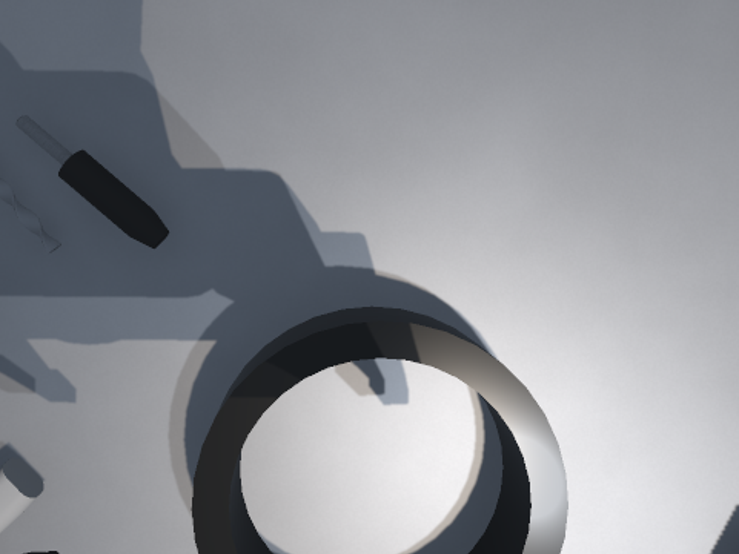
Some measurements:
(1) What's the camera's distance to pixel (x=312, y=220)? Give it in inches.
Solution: 7.0 inches
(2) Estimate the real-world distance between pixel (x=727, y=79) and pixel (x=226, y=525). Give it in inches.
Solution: 7.2 inches
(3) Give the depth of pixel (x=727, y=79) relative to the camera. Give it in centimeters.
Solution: 18.4 centimeters
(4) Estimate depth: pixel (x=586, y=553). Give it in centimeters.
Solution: 19.4 centimeters
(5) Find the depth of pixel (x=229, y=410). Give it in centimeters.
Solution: 15.6 centimeters
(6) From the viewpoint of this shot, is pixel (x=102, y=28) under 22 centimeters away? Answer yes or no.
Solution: yes
